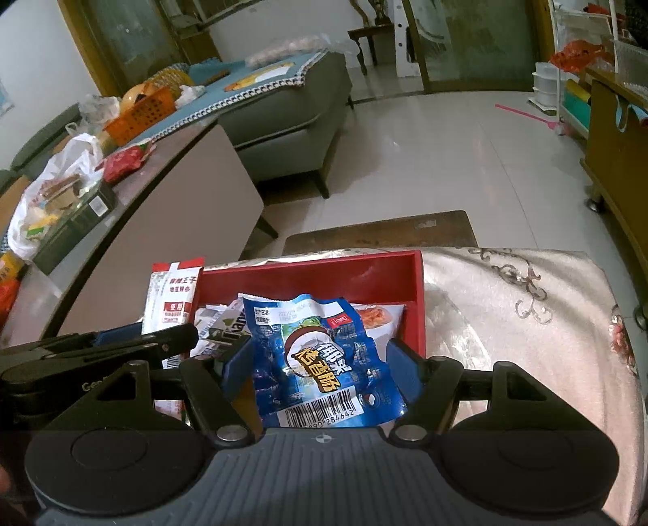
The surface at (397, 92) — depth? Give it in cm. No need to be exact. Just the number.
150

For the crumpled blue packet near (320, 360) and the floral cloth near (527, 316), whose distance to the camera is larger?
floral cloth

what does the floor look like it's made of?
shiny, light-colored tiles

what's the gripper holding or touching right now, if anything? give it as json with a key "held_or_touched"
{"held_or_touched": "blue snack packet"}

Distance of the surface at (483, 200) from the lens? Give it in cm. No need to be exact. Just the number.
73

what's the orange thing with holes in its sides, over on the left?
it's an orange plastic basket with some stuff in it.

